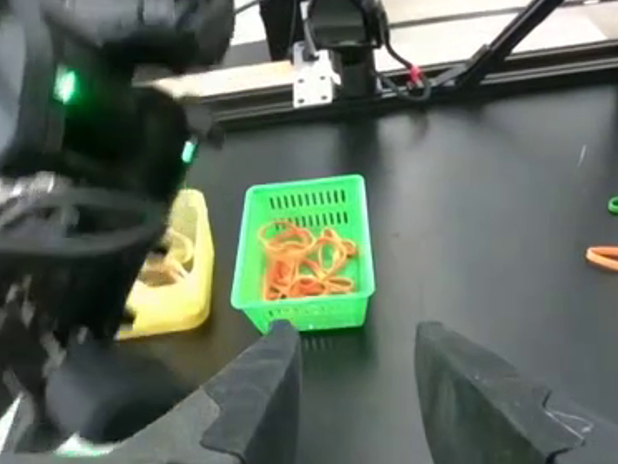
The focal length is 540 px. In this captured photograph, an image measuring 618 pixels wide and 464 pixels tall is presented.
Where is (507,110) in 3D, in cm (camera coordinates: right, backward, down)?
(24.4, -66.4, -14.9)

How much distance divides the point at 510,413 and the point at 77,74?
0.608 ft

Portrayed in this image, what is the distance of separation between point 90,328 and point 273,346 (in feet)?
0.629

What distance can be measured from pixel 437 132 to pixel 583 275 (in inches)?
10.13

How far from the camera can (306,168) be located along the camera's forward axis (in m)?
0.635

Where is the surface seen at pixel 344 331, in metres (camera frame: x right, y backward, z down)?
(0.031, -0.460, 0.086)

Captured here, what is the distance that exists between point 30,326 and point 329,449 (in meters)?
0.237

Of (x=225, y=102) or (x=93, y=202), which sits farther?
(x=225, y=102)

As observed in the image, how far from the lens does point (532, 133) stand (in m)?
0.624

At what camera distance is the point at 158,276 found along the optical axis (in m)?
0.508

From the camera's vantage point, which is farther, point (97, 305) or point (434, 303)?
point (434, 303)

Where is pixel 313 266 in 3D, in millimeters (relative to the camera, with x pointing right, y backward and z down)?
(4, -502, 33)

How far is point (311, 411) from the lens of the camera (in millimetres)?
410

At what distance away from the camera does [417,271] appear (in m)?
0.496

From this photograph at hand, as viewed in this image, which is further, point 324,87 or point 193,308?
point 324,87

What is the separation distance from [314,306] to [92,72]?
273 millimetres

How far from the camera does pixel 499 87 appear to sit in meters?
0.691

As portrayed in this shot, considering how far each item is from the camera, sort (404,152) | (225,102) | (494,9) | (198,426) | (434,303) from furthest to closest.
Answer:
(494,9), (225,102), (404,152), (434,303), (198,426)

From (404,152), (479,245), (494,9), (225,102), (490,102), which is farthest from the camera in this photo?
(494,9)

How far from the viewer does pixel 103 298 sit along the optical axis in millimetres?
257

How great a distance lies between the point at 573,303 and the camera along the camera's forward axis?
0.447 metres

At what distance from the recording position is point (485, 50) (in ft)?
2.189
